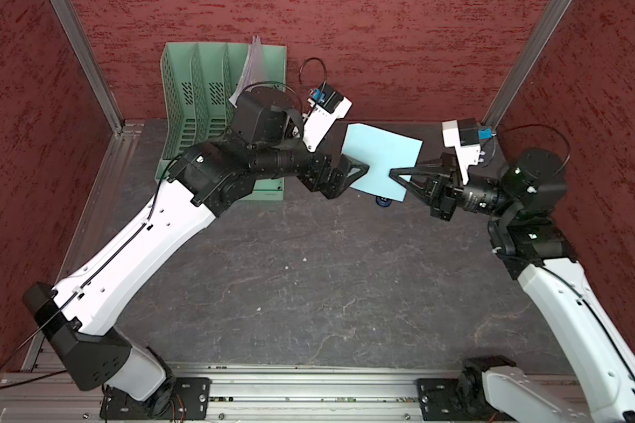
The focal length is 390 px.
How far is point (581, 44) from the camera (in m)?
0.891
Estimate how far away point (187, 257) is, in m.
0.944
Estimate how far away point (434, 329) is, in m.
0.845
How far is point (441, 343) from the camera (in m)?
0.828
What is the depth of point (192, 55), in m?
1.023
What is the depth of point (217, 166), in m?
0.457
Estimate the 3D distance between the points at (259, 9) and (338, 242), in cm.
61.3
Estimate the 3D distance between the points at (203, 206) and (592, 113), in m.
0.885
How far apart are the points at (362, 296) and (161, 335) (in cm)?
44.8
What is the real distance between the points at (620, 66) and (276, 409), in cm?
96.5
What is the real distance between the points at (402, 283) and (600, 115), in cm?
56.4
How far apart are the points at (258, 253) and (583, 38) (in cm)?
90.3
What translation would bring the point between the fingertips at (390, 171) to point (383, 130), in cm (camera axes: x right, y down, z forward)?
-1.7, -6.4, -2.3
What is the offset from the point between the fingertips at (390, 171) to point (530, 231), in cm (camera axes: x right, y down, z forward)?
16.9, 8.1, -9.1
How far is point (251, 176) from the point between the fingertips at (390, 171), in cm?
25.8
